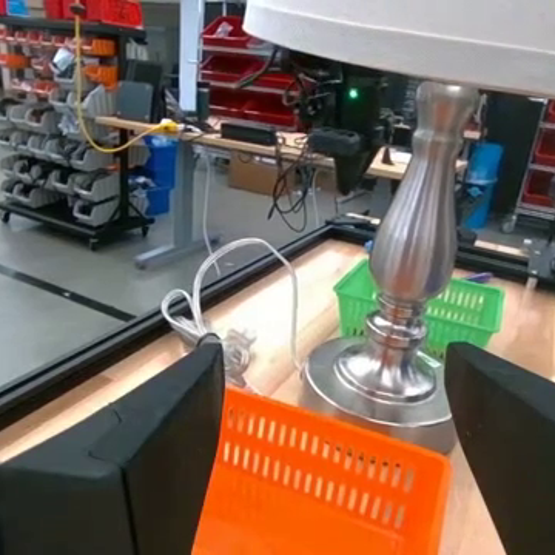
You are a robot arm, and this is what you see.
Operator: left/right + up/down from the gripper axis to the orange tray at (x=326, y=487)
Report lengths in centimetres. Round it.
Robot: right by 1, down by 16
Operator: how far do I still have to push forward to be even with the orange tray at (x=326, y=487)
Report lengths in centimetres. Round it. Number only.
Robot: 14
